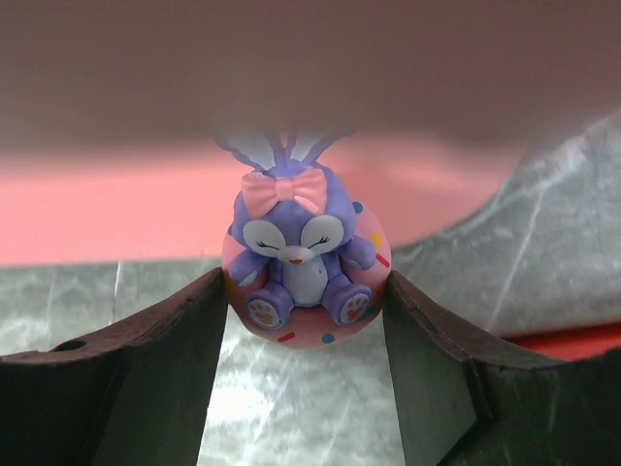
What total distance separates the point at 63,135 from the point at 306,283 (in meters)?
0.150

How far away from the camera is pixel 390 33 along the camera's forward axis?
0.176 m

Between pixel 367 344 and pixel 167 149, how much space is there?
0.136 metres

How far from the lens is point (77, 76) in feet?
0.609

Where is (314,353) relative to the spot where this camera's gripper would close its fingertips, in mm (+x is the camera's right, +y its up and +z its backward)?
(4, -44, -43)

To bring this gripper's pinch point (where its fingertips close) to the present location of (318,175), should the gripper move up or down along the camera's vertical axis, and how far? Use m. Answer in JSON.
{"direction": "up", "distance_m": 0.033}

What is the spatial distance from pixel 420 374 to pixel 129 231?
146 mm

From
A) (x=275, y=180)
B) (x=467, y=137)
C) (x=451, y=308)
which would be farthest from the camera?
(x=451, y=308)

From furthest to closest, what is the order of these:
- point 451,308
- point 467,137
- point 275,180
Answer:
point 451,308 → point 467,137 → point 275,180

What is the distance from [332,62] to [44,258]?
0.538 feet

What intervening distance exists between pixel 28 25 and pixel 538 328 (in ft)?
0.971

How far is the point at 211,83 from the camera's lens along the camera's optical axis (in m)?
0.178

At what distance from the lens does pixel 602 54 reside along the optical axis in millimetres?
199

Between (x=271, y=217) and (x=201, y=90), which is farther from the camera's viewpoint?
(x=201, y=90)

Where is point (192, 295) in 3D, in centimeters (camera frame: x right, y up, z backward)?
(-3.6, -1.9, -11.1)

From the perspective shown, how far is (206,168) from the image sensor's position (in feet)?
0.581

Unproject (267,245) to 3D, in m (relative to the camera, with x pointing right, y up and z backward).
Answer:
(-0.014, -0.004, -0.107)

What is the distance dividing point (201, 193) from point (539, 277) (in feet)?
0.560

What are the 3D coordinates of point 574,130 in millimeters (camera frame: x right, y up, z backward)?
(134, 52, -197)

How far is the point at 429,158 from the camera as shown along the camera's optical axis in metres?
0.171

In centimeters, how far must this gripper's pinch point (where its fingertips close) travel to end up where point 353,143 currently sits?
6.7

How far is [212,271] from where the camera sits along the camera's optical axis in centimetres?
13.7

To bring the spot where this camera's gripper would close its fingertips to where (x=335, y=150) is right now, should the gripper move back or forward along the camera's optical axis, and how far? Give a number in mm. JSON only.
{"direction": "forward", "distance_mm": 25}

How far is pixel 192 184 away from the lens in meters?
0.177

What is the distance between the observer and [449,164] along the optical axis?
0.558 feet

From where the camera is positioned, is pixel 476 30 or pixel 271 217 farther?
pixel 476 30
